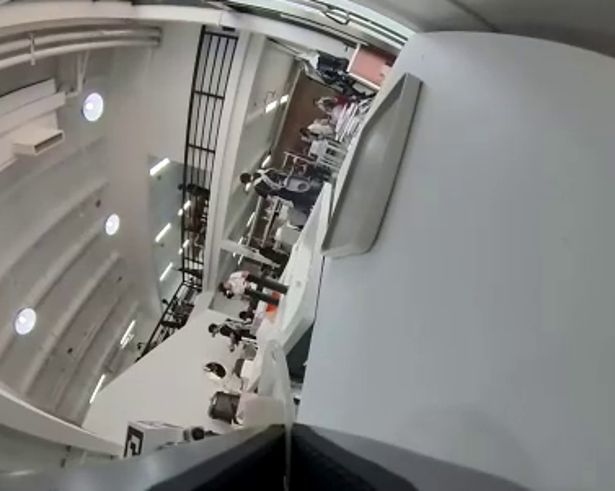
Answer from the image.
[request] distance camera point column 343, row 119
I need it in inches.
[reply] 155.6in, roughly.
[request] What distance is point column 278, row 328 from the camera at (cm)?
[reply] Roughly 92.8cm from the viewpoint.
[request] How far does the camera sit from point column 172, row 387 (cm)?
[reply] Roughly 373.1cm from the viewpoint.
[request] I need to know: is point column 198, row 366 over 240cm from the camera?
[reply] Yes
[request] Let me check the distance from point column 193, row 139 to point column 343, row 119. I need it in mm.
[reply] The distance is about 3175mm.
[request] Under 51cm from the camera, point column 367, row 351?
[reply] Yes
